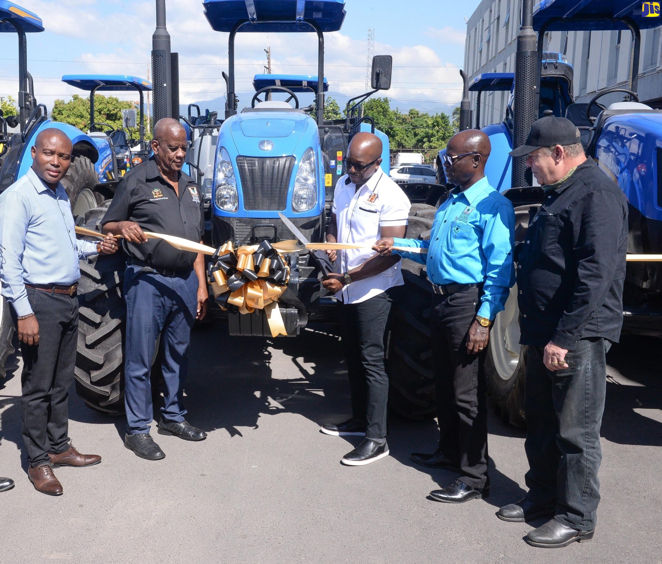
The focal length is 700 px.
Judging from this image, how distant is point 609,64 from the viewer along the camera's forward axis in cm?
2209

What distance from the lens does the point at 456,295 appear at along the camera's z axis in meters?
3.78

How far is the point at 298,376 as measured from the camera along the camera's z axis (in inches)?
234

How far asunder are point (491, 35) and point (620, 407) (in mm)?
41465

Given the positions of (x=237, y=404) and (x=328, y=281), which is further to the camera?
(x=237, y=404)

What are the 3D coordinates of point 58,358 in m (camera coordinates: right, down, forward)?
(-1.60, 0.45, 4.11)

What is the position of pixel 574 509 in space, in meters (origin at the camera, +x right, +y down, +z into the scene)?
(1.17, 1.09, 3.37)

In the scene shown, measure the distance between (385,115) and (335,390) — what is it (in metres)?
40.7

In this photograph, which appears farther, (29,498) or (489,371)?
(489,371)

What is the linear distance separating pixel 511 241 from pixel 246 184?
187 centimetres

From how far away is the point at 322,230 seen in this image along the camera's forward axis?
16.5ft

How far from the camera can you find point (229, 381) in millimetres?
5805

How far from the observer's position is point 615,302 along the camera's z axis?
332 centimetres

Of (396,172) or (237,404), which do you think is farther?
(396,172)

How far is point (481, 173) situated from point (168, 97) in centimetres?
353

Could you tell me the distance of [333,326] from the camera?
18.8ft

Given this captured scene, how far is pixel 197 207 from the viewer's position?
4.57m

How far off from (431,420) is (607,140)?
2.32 metres

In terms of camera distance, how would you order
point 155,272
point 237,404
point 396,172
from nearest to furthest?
point 155,272
point 237,404
point 396,172

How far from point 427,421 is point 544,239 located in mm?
2070

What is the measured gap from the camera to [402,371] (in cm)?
455

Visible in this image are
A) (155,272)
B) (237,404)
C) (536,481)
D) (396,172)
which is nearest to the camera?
(536,481)

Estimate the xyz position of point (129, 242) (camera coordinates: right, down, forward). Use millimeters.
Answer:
(-1234, -245, 4293)
